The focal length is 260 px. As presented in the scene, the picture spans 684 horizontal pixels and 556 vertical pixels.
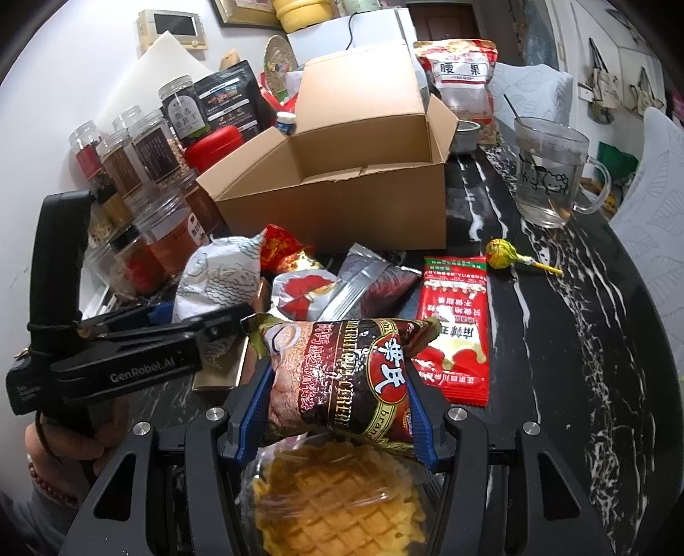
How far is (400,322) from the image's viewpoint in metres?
0.108

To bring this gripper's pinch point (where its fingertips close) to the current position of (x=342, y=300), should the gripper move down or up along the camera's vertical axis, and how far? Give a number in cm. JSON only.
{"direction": "up", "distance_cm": 3.1}

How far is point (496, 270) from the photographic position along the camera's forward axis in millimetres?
201

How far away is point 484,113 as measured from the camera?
360 mm

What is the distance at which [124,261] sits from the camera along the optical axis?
29.2 centimetres

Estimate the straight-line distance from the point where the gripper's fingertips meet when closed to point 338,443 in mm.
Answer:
41

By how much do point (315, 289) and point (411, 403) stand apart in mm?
127

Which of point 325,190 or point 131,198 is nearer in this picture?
point 325,190

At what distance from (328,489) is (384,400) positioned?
0.062m

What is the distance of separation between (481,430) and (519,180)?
0.270 meters

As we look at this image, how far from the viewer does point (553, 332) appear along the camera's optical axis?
0.480ft

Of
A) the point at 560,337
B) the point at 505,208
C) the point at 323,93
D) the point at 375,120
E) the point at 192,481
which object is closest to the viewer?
the point at 192,481

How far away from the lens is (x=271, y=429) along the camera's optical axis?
3.59 inches

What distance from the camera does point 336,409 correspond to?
0.086 metres

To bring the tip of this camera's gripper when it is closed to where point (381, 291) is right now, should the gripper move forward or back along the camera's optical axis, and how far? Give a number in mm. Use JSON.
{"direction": "forward", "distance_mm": 58}

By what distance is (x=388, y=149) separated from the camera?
383 mm

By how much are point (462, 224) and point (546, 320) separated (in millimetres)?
140

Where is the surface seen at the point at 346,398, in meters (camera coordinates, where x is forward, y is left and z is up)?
(0.087, -0.003, -0.037)

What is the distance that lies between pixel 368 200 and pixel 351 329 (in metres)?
0.147

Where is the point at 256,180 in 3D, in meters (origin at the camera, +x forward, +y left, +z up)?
(0.326, 0.109, 0.153)

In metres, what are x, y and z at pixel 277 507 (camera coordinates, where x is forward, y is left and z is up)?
(0.100, 0.030, -0.111)

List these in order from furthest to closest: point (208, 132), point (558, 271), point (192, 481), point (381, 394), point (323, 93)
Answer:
1. point (323, 93)
2. point (208, 132)
3. point (558, 271)
4. point (381, 394)
5. point (192, 481)

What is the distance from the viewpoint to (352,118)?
14.28 inches

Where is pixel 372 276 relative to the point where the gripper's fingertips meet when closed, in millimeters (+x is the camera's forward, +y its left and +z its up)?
(62, -25, 48)

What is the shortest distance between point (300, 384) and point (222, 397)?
3.99 inches

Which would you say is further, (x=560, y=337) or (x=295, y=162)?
(x=295, y=162)

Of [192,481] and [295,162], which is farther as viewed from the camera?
[295,162]
